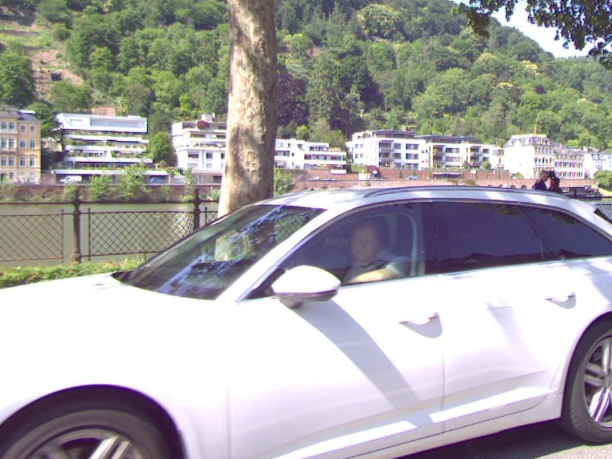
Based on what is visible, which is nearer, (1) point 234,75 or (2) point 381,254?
(2) point 381,254

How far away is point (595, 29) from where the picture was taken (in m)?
19.6

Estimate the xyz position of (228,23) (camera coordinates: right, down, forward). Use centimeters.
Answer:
(-96, -245, 803)

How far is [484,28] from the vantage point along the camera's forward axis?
776 inches

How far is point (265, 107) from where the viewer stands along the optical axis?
26.8ft

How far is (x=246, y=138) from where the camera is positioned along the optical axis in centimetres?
816

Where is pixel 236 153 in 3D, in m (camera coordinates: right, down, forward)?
(-0.84, -0.90, 8.15)

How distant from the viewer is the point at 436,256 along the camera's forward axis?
386 cm

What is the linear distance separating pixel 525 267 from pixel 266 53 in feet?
17.5

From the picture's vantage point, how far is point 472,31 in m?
19.6

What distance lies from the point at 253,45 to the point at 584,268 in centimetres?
533

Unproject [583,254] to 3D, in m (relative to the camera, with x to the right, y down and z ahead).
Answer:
(1.65, 0.14, 3.84)

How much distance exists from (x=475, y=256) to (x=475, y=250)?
13 centimetres

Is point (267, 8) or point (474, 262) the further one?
point (267, 8)

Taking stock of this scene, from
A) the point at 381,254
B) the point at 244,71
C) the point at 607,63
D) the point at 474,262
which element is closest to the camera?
the point at 381,254

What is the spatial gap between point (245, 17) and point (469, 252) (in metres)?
5.18

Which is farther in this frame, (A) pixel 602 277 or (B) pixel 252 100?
(B) pixel 252 100

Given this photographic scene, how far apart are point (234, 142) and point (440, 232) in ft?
15.4

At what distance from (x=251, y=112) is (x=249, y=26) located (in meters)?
1.03

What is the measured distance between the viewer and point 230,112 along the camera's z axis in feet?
26.8

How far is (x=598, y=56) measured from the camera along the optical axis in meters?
22.3

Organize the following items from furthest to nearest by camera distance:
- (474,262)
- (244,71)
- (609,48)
(609,48)
(244,71)
(474,262)

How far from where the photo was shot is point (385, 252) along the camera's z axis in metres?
3.29
